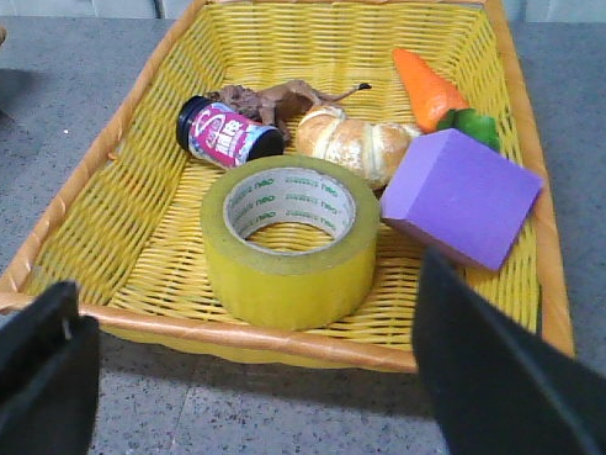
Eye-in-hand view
Would the part of the yellow basket located at column 117, row 232 survive a crop that discards the right half of the image?
A) no
B) yes
B
If x increases rightward in the image, is the image x of the purple block located at column 455, row 195 minus the image x of the tape positive or negative?
A) negative
B) positive
B
Of the gripper's right or left sides in the wrist camera view, which one lacks the purple block located at column 455, row 195?
A) left
B) right
A
If every pixel's x were replaced by width minus x, which side would the yellow basket located at column 117, row 232 land on, right or left?
A) right
B) left
A
